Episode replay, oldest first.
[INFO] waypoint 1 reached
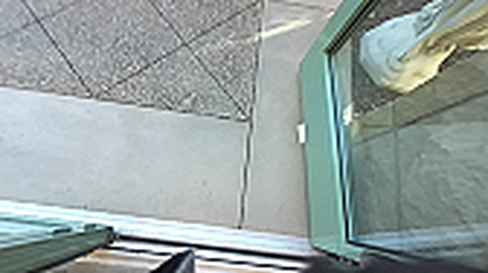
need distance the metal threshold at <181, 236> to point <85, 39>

1073 millimetres

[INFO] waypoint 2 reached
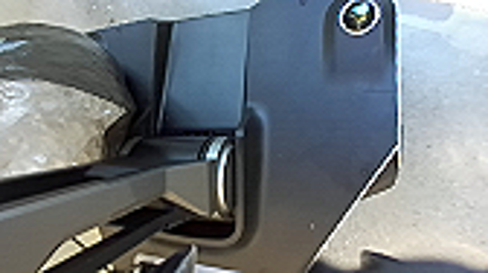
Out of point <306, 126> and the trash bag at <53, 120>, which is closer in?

The trash bag at <53, 120>

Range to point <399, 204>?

607 millimetres

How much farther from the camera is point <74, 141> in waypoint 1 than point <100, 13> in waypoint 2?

305 millimetres

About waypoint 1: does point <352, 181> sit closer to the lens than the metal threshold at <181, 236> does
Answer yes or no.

Yes

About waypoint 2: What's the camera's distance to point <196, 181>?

314 millimetres

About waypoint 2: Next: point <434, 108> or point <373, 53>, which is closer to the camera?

Point <373, 53>

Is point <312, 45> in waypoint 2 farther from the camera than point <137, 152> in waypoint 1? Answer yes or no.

No

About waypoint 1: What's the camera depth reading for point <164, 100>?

1280 millimetres

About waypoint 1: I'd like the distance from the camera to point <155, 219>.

1147 millimetres

